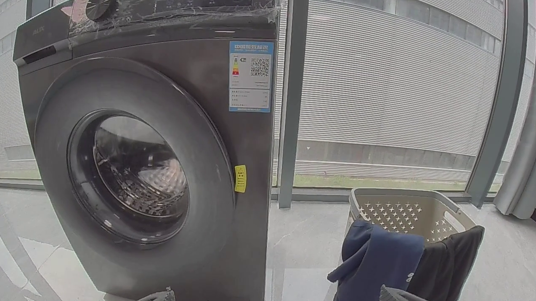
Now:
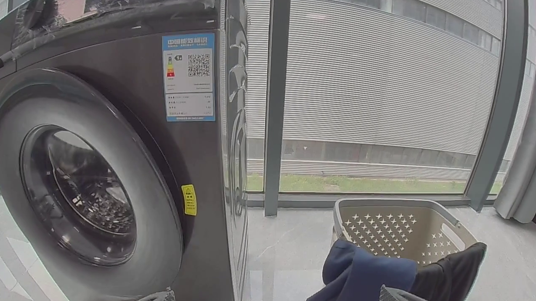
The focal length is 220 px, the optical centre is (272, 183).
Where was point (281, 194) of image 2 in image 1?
[294, 189]
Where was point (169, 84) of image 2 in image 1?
[234, 80]
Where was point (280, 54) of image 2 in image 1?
[298, 55]
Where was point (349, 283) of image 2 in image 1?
[367, 256]
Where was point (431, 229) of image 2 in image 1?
[435, 217]
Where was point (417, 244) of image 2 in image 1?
[422, 229]
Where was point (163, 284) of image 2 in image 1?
[207, 258]
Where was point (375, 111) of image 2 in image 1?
[382, 111]
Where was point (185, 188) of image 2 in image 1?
[238, 168]
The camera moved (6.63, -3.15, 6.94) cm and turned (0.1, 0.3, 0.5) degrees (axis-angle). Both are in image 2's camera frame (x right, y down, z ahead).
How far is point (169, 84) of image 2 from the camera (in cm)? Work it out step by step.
Same point in image 1: (234, 80)
Lens distortion: too large to triangulate
Estimated depth ≈ 24.6 cm
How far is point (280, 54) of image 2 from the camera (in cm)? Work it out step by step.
Same point in image 1: (298, 55)
Lens distortion: too large to triangulate
Estimated depth ≈ 77.5 cm
